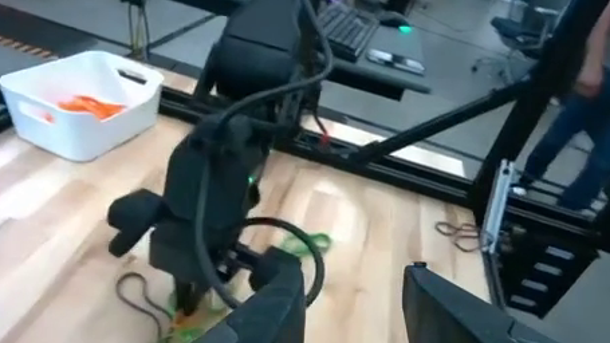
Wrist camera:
width of the white basket? Report lengths in metres. Answer in JSON.
=> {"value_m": 0.215}
